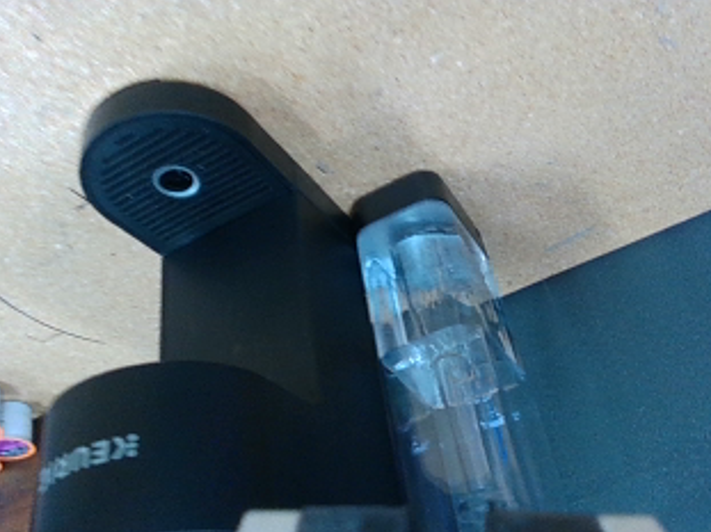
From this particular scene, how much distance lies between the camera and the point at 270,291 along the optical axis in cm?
43.9

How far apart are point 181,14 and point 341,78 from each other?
0.339 ft

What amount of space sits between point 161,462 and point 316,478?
84mm

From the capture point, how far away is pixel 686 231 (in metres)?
0.611

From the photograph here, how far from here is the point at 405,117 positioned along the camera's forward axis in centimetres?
47.7

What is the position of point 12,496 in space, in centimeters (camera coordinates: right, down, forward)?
(-34.5, 23.3, 71.4)

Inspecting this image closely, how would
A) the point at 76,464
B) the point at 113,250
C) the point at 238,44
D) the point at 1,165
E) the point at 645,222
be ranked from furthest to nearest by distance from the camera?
the point at 645,222, the point at 113,250, the point at 1,165, the point at 238,44, the point at 76,464

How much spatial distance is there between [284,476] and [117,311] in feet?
1.144

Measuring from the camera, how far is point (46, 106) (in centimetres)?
43.5

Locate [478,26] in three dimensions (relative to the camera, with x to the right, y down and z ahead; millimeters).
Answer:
(75, -146, 427)

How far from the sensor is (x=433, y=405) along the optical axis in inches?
17.15

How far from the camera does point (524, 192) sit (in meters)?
0.557

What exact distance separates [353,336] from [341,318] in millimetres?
15

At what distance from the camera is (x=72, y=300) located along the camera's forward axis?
59.4 cm

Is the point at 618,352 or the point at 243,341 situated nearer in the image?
the point at 243,341

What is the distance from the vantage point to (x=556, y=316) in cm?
63.9

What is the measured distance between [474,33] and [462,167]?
0.117 metres

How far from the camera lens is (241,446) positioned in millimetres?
306

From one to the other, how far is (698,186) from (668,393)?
173mm

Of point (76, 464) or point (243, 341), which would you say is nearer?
point (76, 464)

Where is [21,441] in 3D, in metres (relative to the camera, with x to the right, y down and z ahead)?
(-0.329, 0.174, 0.700)

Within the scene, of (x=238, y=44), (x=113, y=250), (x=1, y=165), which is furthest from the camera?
(x=113, y=250)

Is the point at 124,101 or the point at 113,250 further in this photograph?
the point at 113,250
